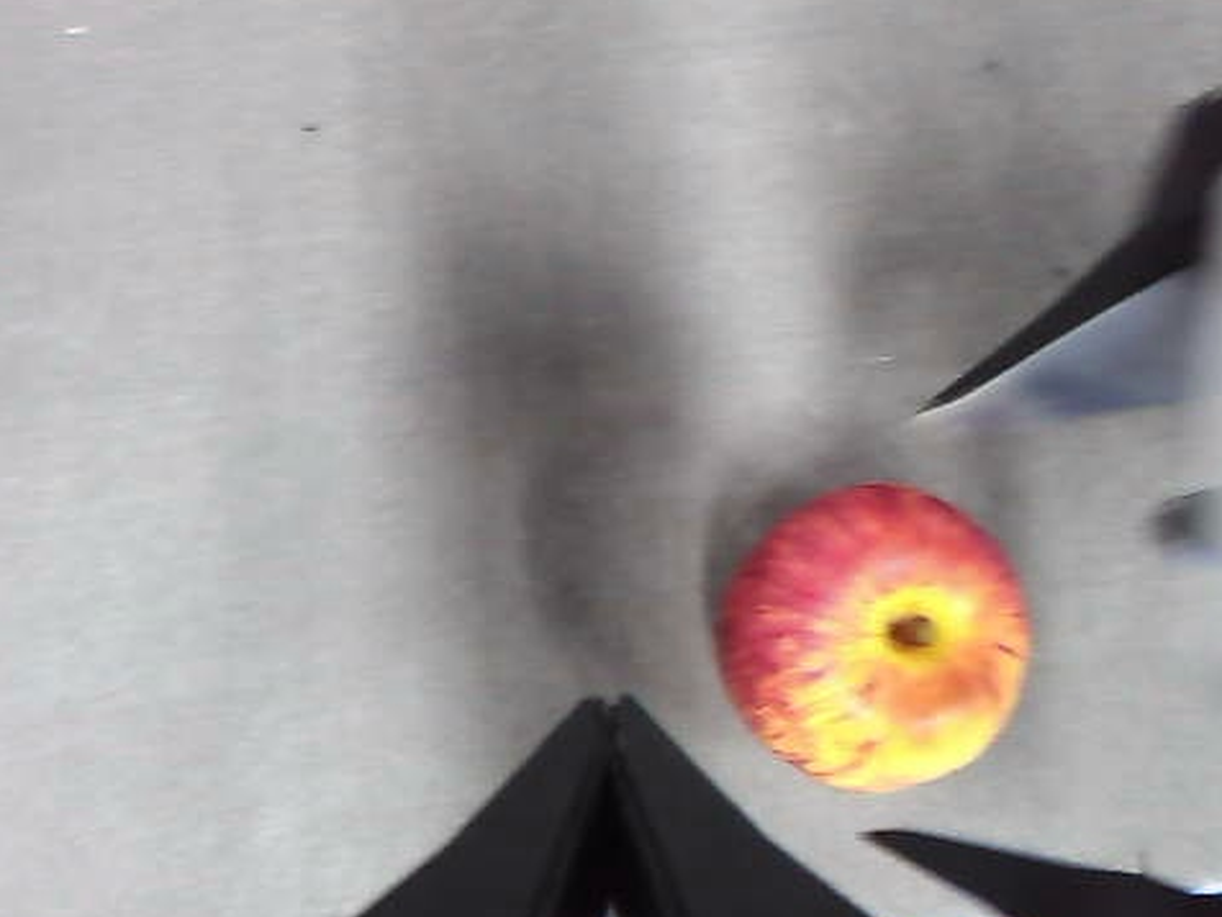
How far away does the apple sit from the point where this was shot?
29.2 centimeters.
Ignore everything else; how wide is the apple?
7.6 centimeters.
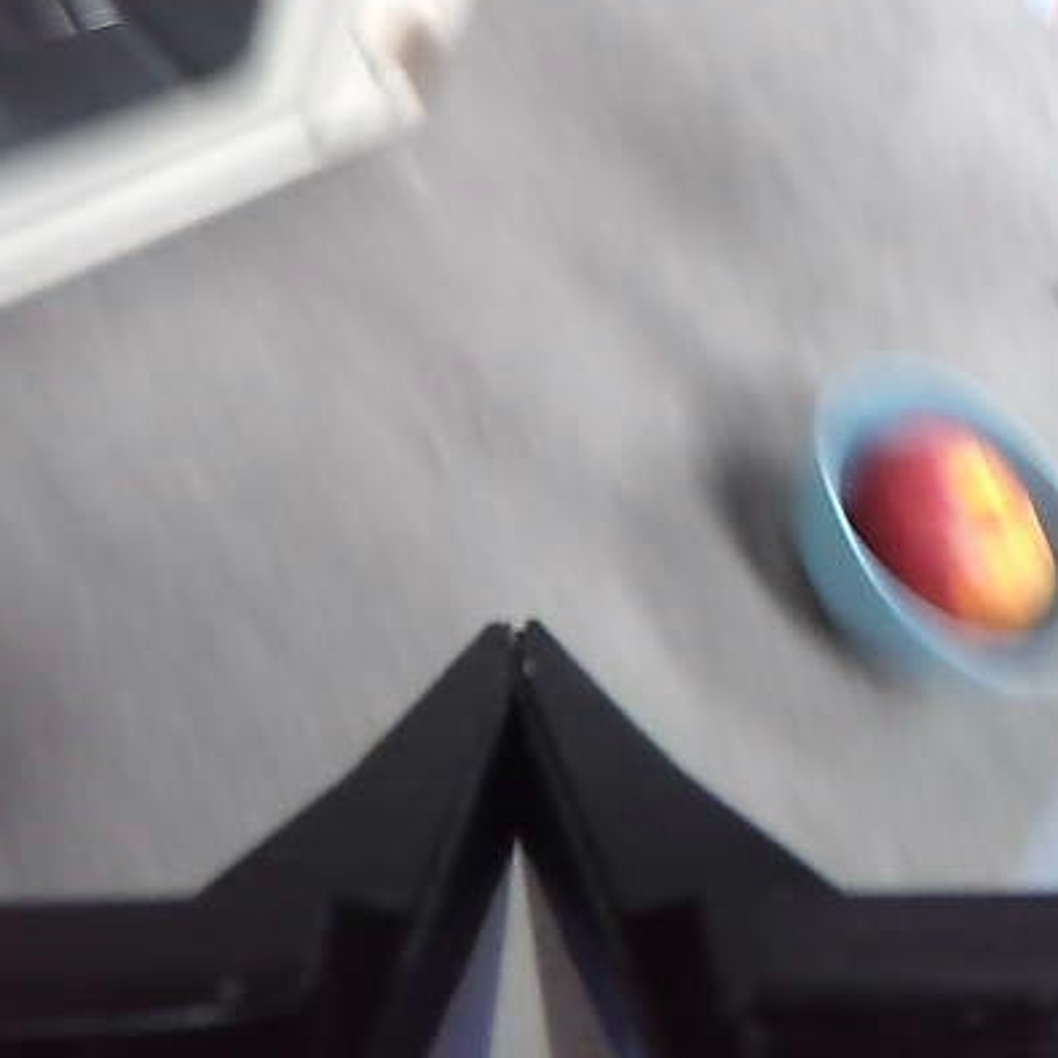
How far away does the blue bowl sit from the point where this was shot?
44.0 centimeters.
